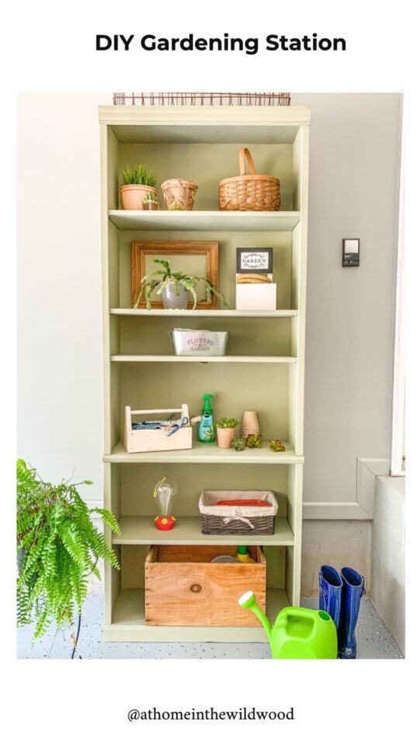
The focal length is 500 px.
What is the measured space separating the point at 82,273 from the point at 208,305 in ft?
1.75

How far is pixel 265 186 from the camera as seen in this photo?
1.82 metres

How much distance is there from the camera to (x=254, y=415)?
2024mm

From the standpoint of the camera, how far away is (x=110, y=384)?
6.04 feet

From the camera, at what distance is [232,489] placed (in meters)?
2.11

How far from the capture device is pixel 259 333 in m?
2.05

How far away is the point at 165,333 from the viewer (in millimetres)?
2069

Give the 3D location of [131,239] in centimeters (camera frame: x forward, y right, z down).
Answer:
(204, -30, -50)

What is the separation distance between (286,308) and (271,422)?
471 millimetres

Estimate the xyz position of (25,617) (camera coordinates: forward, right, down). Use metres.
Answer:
(1.52, -0.55, 0.76)

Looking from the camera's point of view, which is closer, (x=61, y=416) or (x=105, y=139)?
(x=105, y=139)

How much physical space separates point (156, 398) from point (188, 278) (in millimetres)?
522

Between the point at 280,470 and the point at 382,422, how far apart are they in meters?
0.47

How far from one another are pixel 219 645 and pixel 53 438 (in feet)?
3.41

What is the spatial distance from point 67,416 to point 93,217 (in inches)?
32.4

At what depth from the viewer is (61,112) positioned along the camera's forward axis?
2033 millimetres

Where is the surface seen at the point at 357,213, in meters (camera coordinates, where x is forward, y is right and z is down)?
(2.04, 0.61, -0.61)

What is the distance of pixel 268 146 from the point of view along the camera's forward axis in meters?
2.02

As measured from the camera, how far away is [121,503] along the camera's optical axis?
82.5 inches
